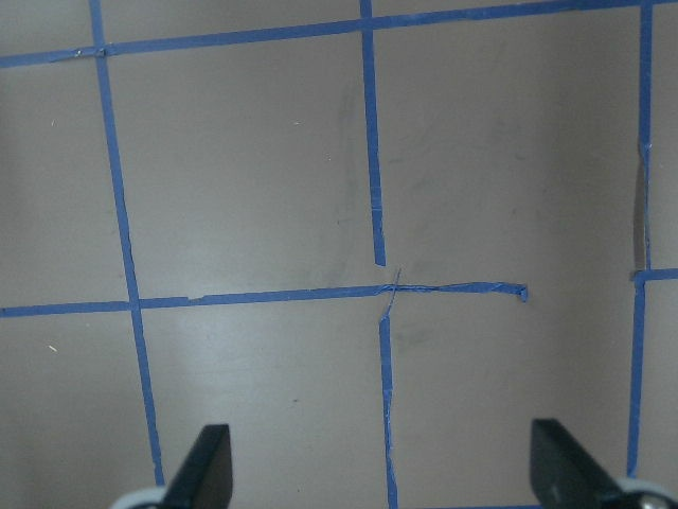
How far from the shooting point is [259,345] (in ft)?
1.591

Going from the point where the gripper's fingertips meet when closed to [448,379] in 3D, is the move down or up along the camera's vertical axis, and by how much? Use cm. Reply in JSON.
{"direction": "down", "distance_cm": 6.2}

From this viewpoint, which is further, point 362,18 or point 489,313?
point 489,313

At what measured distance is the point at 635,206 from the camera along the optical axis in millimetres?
438

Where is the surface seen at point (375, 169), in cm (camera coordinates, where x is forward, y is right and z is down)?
(44.7, 3.2, -7.9)

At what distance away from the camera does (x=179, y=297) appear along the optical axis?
481 mm

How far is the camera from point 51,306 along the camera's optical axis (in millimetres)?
490

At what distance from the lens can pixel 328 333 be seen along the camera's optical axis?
0.478 m

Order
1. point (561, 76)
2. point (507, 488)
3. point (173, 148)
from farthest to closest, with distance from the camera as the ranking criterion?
point (507, 488) > point (173, 148) > point (561, 76)

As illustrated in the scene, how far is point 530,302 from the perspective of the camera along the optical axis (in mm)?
461

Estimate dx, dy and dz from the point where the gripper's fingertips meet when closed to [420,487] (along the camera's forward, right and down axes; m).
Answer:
(0.343, 0.069, 0.179)

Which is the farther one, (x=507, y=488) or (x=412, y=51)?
(x=507, y=488)

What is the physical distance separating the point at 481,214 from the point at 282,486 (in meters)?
0.342

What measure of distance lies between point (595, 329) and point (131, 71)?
489 mm

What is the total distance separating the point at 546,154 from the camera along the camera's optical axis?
1.427 ft

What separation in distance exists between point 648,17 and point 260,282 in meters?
0.409

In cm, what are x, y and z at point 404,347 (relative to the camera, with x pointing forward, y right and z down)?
(47.6, 6.2, 8.8)

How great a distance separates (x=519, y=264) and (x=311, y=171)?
21.0cm

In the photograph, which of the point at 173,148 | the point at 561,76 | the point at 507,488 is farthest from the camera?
the point at 507,488

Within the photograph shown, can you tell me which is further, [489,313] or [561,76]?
[489,313]

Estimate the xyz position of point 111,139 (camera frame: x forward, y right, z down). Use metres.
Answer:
(0.456, -0.212, -0.108)

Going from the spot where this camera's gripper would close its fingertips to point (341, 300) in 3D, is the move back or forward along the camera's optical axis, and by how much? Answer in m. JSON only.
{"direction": "forward", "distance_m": 0.311}

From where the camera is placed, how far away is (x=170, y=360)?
49.4 cm

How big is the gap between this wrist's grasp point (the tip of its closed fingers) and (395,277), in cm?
30.8

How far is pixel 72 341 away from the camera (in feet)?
1.628

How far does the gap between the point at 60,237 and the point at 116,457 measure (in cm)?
23.8

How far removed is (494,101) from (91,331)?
442 mm
